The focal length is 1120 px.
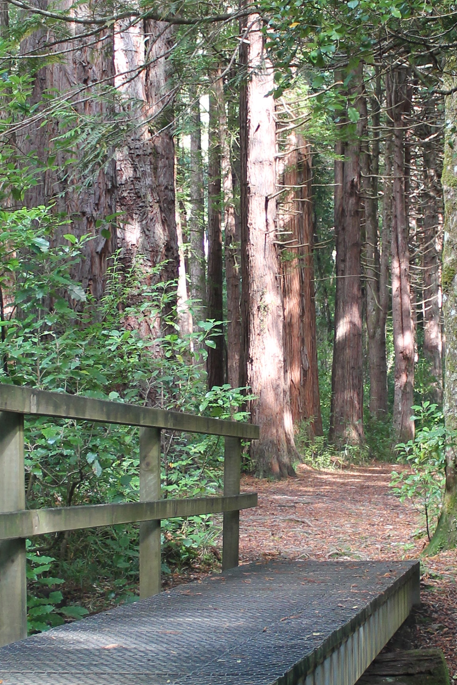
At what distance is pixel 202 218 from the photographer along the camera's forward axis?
107 ft

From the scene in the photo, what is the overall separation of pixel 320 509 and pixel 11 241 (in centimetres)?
879

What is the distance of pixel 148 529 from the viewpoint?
6483 mm

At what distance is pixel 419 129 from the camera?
27707 mm

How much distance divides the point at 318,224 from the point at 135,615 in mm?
32046

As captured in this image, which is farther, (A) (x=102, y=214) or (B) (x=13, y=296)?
(A) (x=102, y=214)

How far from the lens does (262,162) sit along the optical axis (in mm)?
19019

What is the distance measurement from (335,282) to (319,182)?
3.68m

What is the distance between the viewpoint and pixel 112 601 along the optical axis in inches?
321

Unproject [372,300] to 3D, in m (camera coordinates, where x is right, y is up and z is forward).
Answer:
(4.23, 1.22, 32.89)

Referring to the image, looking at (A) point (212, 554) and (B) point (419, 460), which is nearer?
(A) point (212, 554)

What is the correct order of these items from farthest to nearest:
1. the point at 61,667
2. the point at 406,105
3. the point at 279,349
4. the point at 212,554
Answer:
the point at 406,105, the point at 279,349, the point at 212,554, the point at 61,667

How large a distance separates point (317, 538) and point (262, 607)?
643cm

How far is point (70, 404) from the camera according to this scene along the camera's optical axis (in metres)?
4.94

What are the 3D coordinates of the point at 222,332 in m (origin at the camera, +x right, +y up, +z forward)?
(-0.08, 0.15, 16.67)

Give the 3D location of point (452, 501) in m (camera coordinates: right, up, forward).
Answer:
(2.39, -1.70, 11.84)

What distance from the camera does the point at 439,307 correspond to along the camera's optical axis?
31.3 meters

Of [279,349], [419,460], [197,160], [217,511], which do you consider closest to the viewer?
[217,511]

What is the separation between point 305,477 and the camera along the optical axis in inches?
786

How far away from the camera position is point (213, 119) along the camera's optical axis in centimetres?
2753

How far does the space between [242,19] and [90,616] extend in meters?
5.70

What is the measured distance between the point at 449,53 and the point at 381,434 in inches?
816

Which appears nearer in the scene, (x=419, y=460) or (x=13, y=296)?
(x=13, y=296)
